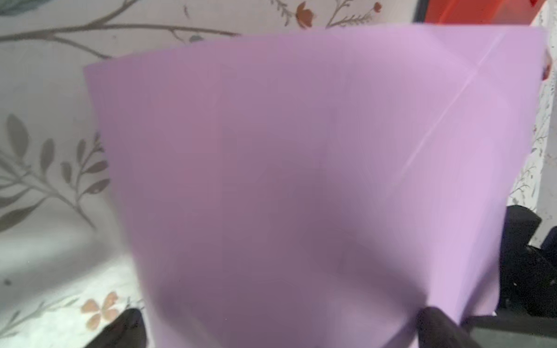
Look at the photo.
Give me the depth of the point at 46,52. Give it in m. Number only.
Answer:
0.090
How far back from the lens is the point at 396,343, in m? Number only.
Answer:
0.099
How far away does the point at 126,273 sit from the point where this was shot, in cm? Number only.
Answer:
11.5
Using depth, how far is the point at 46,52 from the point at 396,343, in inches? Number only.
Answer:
5.1
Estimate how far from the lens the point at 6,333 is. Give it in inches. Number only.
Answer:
3.9
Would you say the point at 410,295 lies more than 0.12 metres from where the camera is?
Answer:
No
